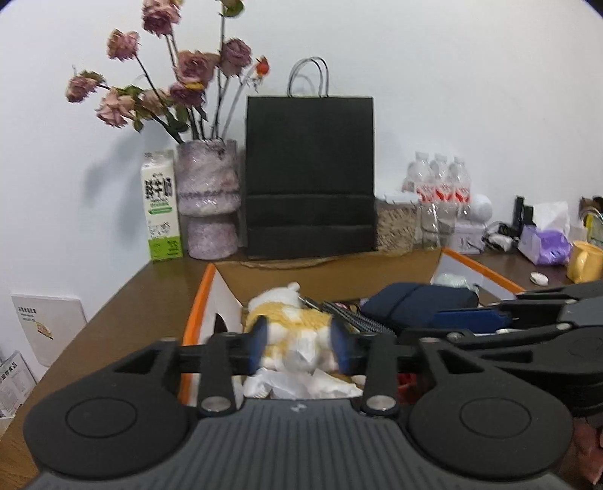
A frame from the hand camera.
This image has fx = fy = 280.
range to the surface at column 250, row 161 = 51 cm
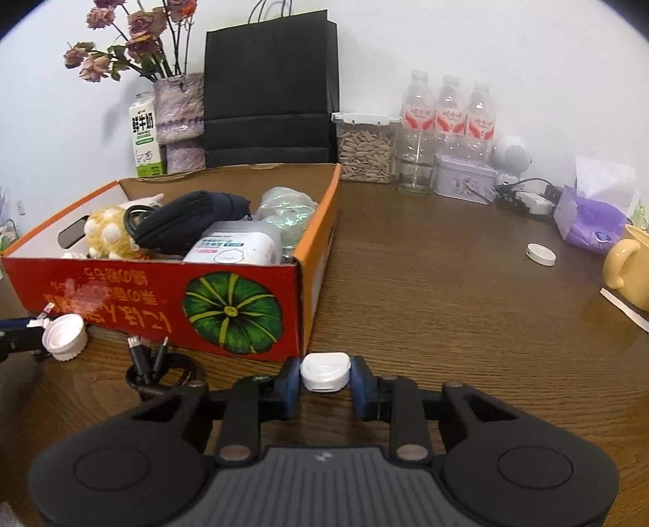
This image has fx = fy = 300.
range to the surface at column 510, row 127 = 47 cm
